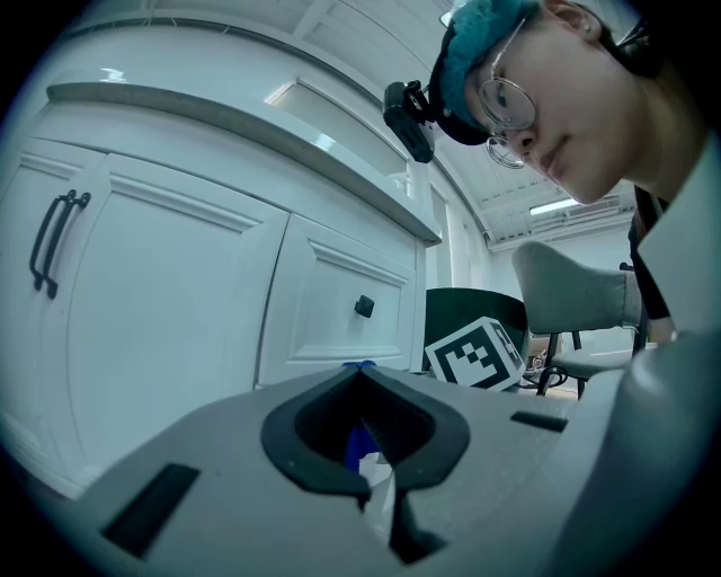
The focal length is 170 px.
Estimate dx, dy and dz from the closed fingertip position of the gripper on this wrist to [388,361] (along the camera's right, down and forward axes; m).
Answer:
(0.049, 0.085, 0.192)

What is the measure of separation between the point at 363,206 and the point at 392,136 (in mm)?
2098

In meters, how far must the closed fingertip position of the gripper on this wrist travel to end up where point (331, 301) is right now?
0.150

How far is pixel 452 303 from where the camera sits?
613 mm

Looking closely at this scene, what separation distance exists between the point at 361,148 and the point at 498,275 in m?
3.980

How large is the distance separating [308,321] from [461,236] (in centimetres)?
311.1

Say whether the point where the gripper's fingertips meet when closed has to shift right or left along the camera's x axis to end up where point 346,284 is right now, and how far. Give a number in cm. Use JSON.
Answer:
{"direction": "left", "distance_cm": 2.6}

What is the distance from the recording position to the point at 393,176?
511 mm

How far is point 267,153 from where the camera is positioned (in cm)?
20.0

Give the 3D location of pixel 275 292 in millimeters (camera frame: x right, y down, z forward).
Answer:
(-100, 6, 196)

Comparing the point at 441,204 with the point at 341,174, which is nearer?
the point at 341,174

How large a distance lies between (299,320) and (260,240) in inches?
4.44

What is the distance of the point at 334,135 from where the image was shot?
114.6cm

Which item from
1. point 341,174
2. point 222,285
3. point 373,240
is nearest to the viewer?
point 222,285

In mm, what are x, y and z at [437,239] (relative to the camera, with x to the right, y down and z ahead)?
(215, -130, 424)

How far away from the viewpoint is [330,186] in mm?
266

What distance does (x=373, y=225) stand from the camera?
320mm

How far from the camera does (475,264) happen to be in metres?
2.782

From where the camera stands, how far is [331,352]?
0.236 metres

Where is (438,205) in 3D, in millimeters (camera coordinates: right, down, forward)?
(1224, -1240, 2282)

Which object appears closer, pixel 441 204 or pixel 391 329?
pixel 391 329

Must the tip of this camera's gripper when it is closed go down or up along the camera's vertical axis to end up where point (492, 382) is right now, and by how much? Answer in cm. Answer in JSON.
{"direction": "down", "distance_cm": 2.6}

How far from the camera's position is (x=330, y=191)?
0.266 metres

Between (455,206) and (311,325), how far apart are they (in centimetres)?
326.9

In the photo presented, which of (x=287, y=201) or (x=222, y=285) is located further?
(x=287, y=201)

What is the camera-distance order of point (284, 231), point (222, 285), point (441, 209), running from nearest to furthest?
point (222, 285) → point (284, 231) → point (441, 209)

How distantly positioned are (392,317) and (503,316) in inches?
20.76
